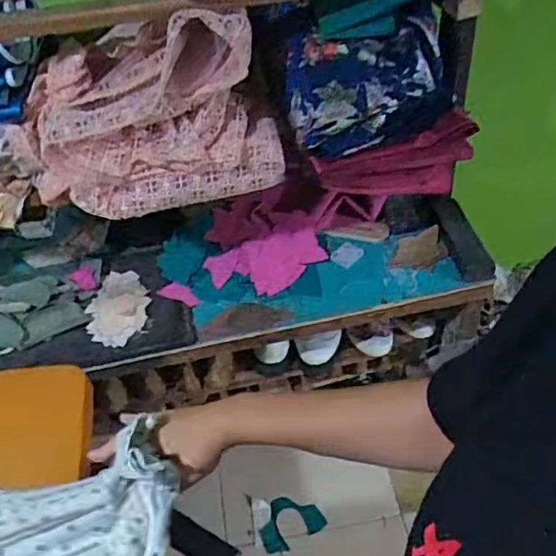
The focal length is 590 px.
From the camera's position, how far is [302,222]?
1.092 metres

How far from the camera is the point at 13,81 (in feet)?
2.359

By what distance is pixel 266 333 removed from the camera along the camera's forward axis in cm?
97.5

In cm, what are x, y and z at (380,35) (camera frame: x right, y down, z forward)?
(13.3, -31.5, 76.2)

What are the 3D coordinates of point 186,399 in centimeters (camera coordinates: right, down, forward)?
(-18.5, 24.6, 120.6)

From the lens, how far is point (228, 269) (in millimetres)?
1040

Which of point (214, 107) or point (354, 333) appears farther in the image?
point (354, 333)

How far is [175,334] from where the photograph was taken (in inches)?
37.98

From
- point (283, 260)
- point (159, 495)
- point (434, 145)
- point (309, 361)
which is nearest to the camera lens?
point (159, 495)

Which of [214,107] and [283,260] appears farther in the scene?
[283,260]

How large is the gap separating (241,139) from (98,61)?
0.694ft

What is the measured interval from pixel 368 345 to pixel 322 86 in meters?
0.563

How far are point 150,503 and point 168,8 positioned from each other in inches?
21.14

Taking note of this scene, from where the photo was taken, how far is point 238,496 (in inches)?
53.81

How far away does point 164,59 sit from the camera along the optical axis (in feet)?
2.404

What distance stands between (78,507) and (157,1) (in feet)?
1.798

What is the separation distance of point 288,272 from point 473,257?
316 millimetres

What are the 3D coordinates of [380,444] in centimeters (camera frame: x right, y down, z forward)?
(8.5, 13.8, 48.8)

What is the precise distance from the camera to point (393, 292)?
0.992 m

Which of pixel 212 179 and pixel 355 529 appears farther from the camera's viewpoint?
pixel 355 529

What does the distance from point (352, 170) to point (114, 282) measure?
0.483 meters

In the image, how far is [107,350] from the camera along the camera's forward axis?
936 millimetres

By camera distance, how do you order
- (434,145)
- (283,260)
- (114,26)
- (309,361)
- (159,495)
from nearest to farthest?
(159,495) → (114,26) → (434,145) → (283,260) → (309,361)
